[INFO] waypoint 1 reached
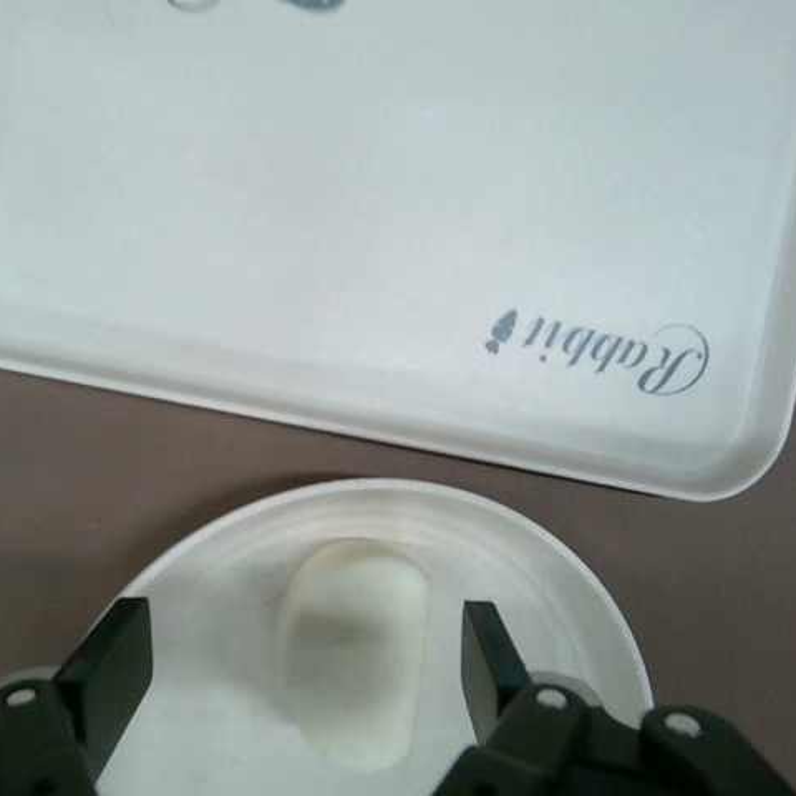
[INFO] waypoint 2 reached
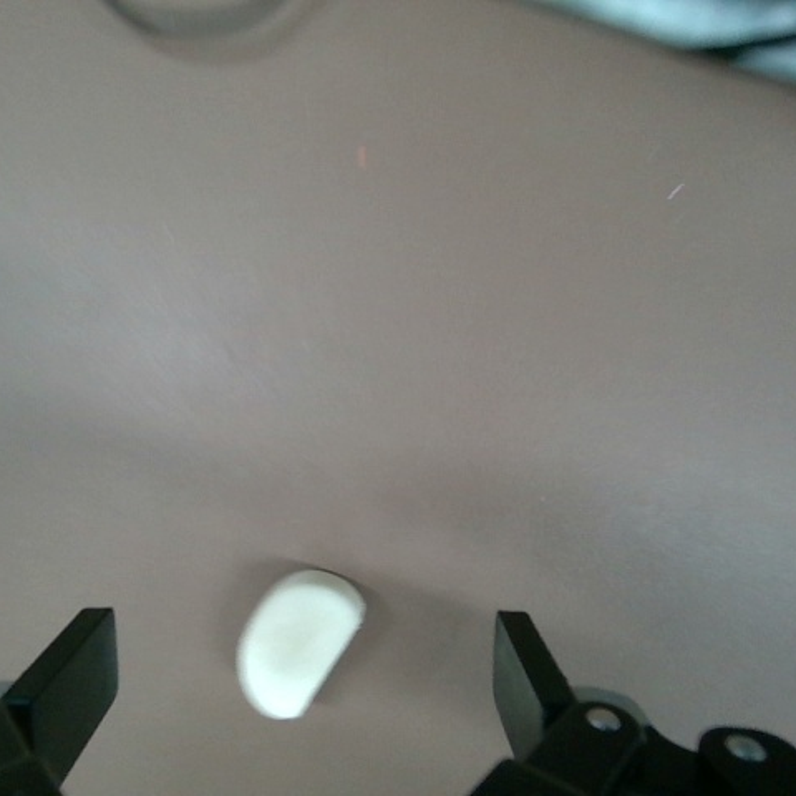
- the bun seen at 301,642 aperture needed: 43 millimeters.
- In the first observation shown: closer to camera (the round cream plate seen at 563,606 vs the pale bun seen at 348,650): The pale bun.
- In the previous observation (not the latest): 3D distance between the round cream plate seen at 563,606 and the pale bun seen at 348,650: 80 millimeters.
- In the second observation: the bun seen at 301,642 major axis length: 67 millimeters.
